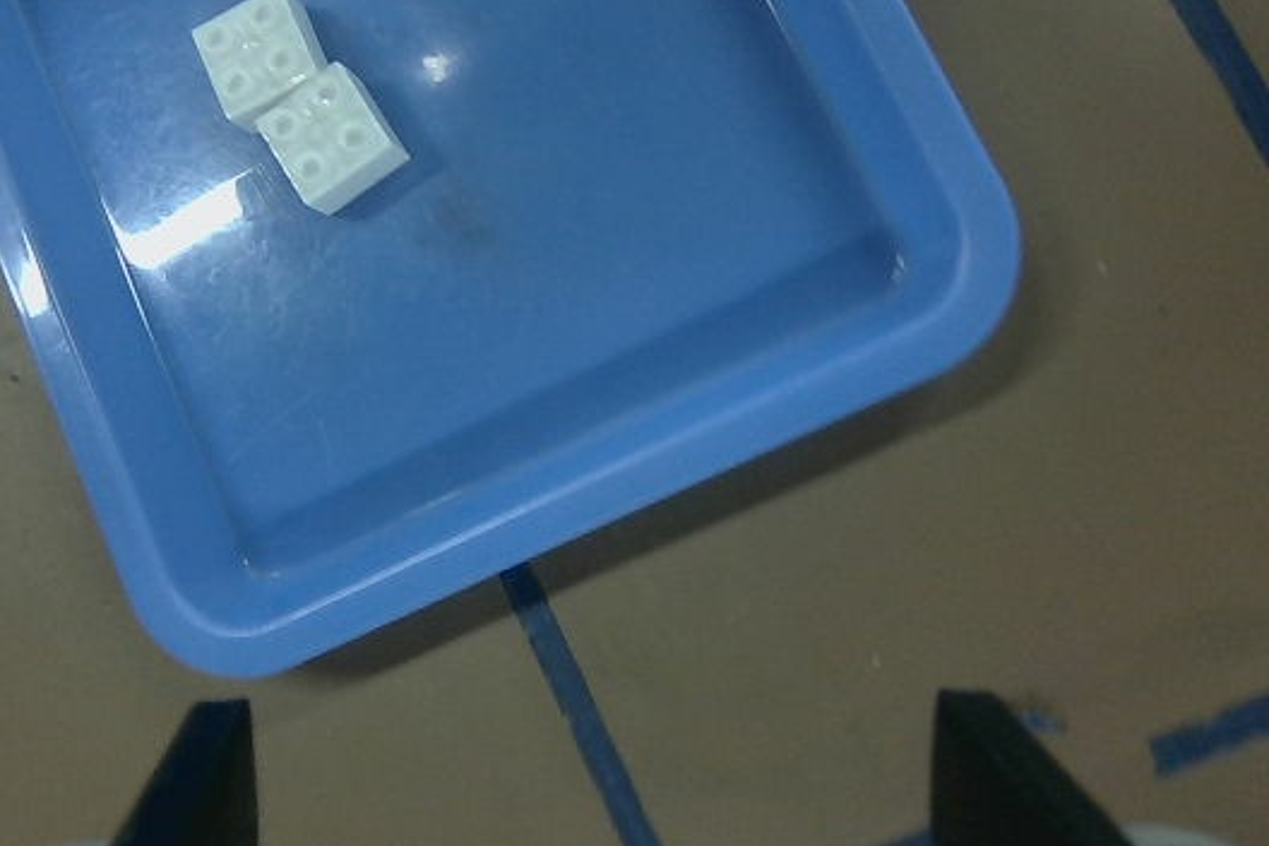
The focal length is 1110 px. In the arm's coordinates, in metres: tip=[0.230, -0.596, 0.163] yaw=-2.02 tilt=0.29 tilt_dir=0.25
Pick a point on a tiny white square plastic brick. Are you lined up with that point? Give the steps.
Tiny white square plastic brick: at (332, 138)
Spot straight below the gripper: (660, 591)
Offset right in the picture ≈ -0.091 m
Offset up in the picture ≈ 0.135 m
Picture right, in the arm's axes = (cos(yaw), sin(yaw)) = (cos(-2.02), sin(-2.02)) = (-0.434, -0.901)
Picture up, in the arm's axes = (-sin(yaw), cos(yaw)) = (0.901, -0.434)
Move = offset right · picture right + offset up · picture up = -0.091 · (-0.434, -0.901) + 0.135 · (0.901, -0.434) = (0.161, 0.023) m
Target = tip + move = (0.230, -0.596) + (0.161, 0.023) = (0.391, -0.573) m
Distance to move = √(0.161² + 0.023²) = 0.163 m
Lined up (within 0.02 m)? 0.163 ≥ 0.02, so no
